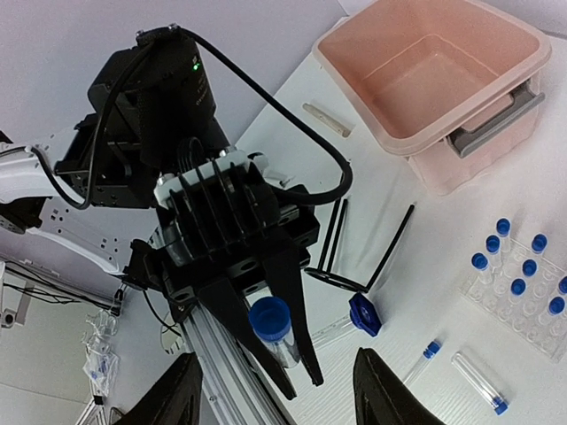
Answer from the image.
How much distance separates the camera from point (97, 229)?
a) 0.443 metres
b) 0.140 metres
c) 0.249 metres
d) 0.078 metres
a) 0.443 metres
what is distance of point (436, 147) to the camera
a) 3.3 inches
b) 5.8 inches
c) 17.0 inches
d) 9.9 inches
d) 9.9 inches
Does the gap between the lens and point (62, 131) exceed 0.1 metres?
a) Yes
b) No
a) Yes
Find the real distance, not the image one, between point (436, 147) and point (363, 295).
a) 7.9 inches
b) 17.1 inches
a) 7.9 inches
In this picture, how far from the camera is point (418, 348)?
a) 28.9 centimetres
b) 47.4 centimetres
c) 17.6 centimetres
a) 28.9 centimetres
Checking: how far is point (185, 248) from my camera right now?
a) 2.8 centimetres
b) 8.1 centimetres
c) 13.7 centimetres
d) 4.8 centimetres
b) 8.1 centimetres
